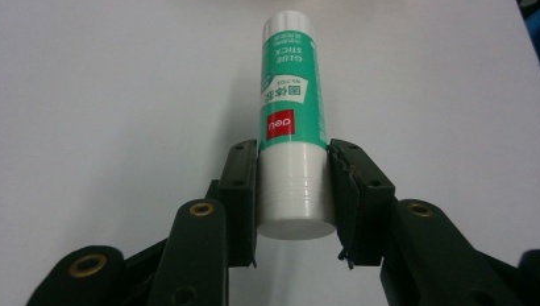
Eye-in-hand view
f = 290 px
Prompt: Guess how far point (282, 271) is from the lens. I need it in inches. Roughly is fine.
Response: about 5 inches

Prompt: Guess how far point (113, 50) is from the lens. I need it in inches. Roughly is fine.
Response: about 8 inches

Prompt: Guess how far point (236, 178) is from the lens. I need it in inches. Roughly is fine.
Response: about 3 inches

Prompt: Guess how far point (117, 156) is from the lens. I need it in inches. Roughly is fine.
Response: about 6 inches

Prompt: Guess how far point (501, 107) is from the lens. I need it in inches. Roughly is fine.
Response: about 8 inches

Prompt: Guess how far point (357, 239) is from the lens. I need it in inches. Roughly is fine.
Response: about 3 inches

